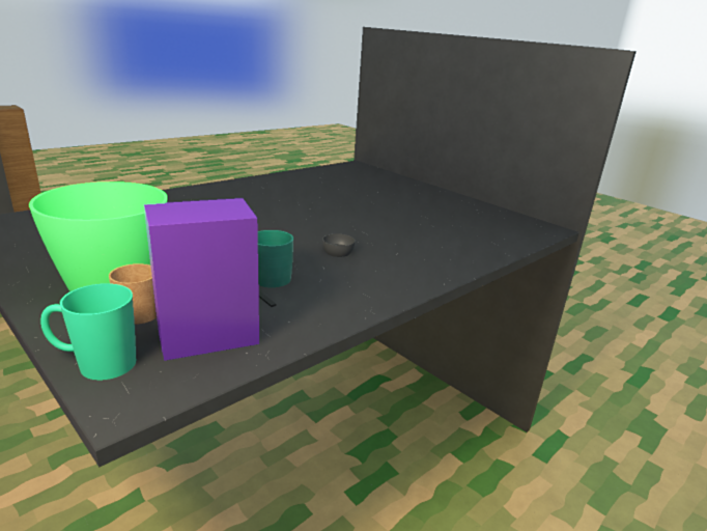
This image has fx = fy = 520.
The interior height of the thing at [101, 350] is 10.6 centimeters.
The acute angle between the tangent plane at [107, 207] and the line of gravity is 10 deg.
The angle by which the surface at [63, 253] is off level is 79 deg.
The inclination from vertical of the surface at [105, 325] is 3 deg.
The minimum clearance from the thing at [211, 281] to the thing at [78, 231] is 11.2 centimeters.
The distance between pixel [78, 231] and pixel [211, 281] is 27.0 centimeters.
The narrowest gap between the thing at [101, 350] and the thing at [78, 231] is 13.8 centimeters.
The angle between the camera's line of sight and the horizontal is 25 deg.
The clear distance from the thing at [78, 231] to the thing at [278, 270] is 15.7 centimeters.
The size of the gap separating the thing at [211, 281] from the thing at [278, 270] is 11.4 centimeters.
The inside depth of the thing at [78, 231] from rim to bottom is 15.3 centimeters.
